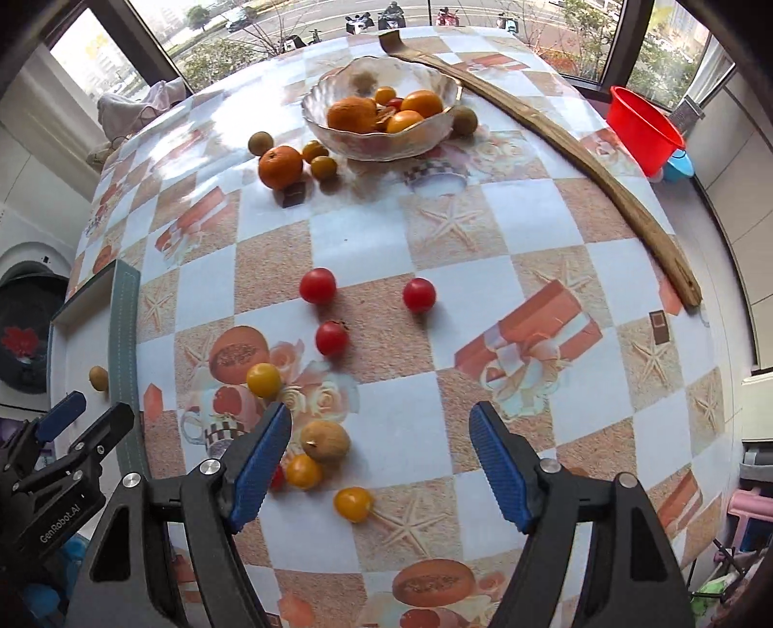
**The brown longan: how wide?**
2.7 cm

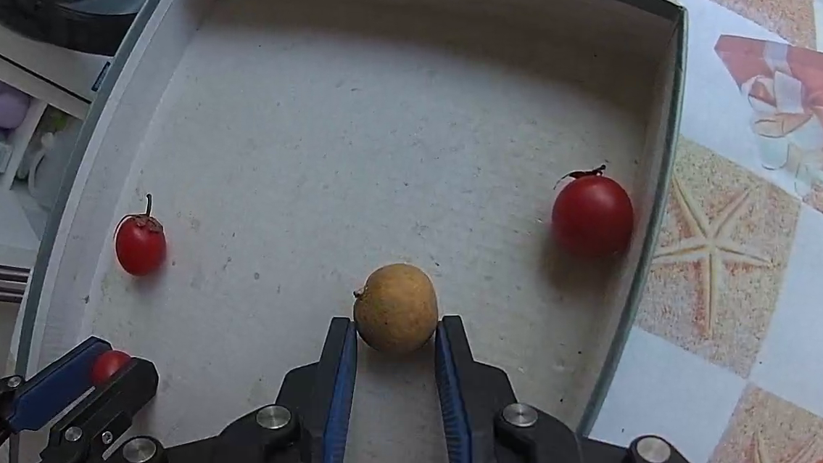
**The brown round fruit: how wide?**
2.2 cm

